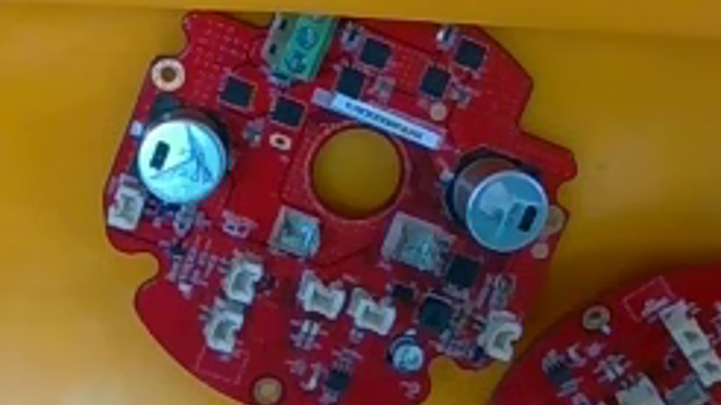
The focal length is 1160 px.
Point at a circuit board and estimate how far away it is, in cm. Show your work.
Pixel: (215, 168)
Edges: (105, 204), (559, 233)
Apparent size = √((559 − 105)² + (233 − 204)²) = 455 px
Actual size ≈ 9.3 cm
Depth = focal length × actual size / apparent size = 1160 × 9.3 / 455 = 23.7 cm
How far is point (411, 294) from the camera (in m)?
0.239
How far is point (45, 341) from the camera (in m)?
0.248
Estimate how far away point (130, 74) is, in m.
0.227
